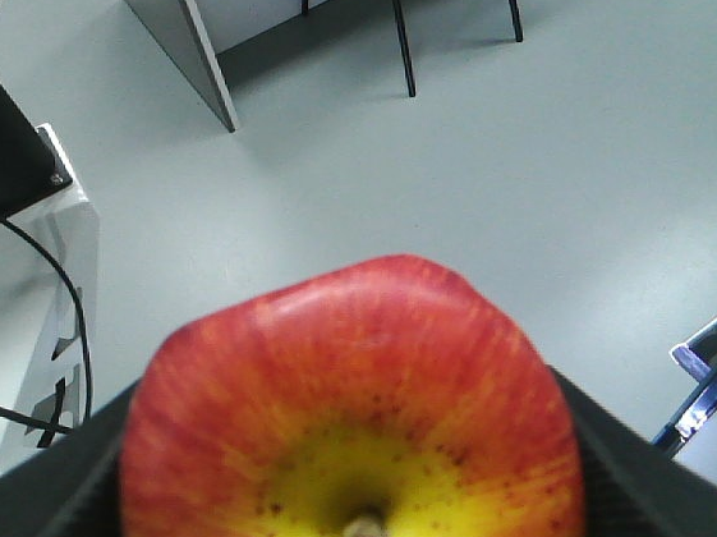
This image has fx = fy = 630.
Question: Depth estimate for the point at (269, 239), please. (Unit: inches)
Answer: ~57.0 in

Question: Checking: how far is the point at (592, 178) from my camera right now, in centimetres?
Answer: ~142.7 cm

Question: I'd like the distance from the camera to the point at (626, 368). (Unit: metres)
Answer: ~1.175 m

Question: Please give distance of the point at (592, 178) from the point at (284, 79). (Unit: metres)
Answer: ~0.860 m

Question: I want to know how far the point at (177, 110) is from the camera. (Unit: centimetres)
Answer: ~171.9 cm

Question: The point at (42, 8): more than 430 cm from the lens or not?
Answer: no

